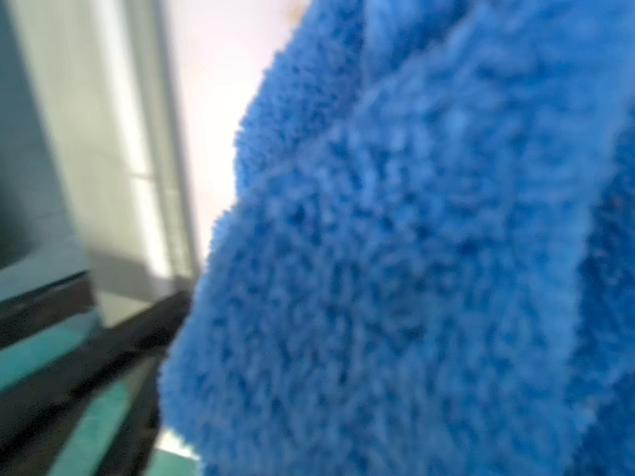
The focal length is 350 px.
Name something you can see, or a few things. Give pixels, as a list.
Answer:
- blue plush cloth [447, 266]

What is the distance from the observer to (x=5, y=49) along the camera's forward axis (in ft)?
0.375

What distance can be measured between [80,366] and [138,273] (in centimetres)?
2.7

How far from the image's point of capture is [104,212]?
0.343 ft

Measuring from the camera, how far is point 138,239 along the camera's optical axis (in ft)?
0.344

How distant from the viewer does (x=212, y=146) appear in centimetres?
9.5

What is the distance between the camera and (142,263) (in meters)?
0.107

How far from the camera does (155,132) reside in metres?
0.093

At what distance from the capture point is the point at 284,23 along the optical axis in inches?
3.04

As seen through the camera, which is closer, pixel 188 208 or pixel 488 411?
pixel 488 411

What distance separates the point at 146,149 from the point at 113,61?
0.018 metres

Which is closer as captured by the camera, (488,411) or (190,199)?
(488,411)

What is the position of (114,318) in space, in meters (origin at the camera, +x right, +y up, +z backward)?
(-0.061, -0.024, -0.120)

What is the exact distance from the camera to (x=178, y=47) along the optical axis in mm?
86

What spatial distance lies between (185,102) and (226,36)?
19 millimetres

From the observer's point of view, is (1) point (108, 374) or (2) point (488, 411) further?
(1) point (108, 374)

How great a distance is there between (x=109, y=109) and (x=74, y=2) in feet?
0.065

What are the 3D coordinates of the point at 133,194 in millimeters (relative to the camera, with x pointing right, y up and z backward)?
(-46, 10, -100)
